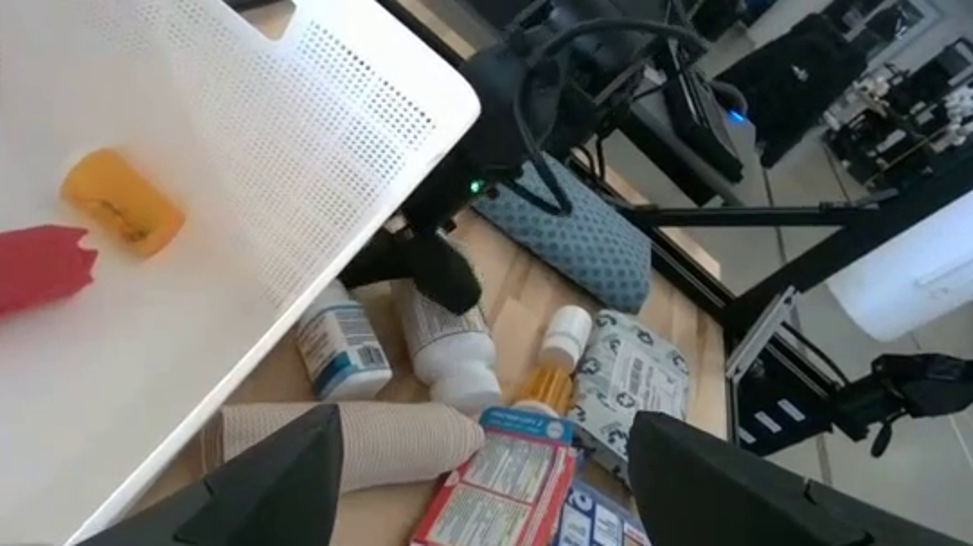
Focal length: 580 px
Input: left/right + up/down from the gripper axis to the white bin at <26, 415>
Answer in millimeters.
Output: Left 215mm / down 84mm.
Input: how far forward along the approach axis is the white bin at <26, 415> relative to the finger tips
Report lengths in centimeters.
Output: 16.0cm.
